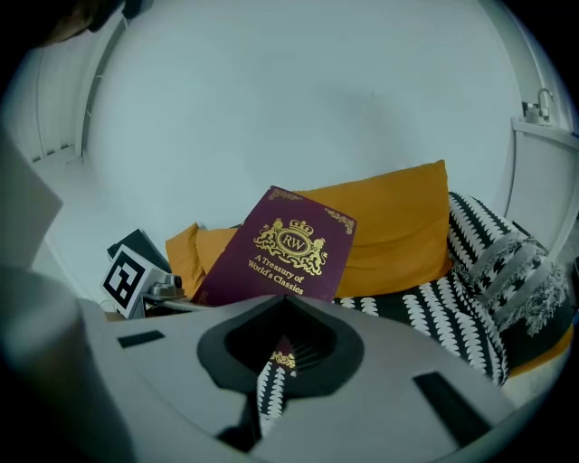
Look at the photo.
> distance the orange cushion at pixel (399,226) and the spot at pixel (363,184)
Roughly is fine. Use a full sentence.
The segment joining the orange cushion at pixel (399,226) and the spot at pixel (363,184) has a length of 15 cm.
> Along the viewing direction, how far away is the orange cushion at pixel (399,226)? Roughly is fine. Use a full sentence.
The depth at the orange cushion at pixel (399,226) is 30 cm.
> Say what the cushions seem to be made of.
Fabric
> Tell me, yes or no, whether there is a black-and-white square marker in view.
Yes
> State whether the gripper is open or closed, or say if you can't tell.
Can't tell
